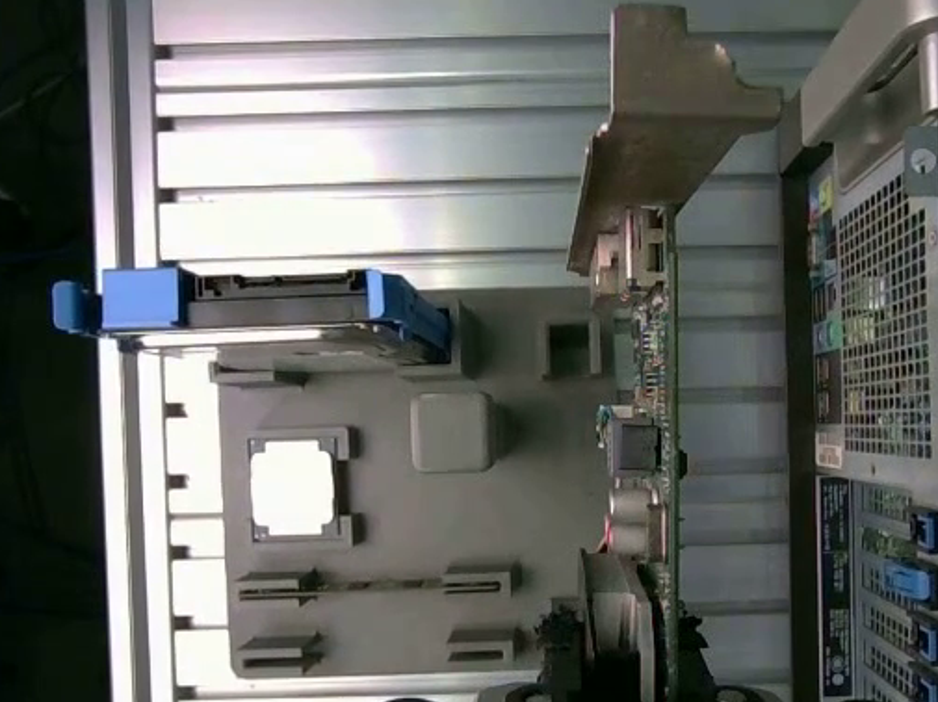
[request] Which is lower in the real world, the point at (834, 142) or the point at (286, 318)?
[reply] the point at (834, 142)
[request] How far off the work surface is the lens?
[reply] about 40.0 centimetres
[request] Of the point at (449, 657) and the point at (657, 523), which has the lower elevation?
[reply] the point at (449, 657)
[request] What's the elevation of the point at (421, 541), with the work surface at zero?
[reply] about 0.0 centimetres
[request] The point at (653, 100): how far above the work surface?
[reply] about 29.6 centimetres
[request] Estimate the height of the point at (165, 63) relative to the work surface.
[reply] about 0.0 centimetres
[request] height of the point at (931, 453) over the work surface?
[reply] about 12.9 centimetres
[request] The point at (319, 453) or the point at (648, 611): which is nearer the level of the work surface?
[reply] the point at (319, 453)
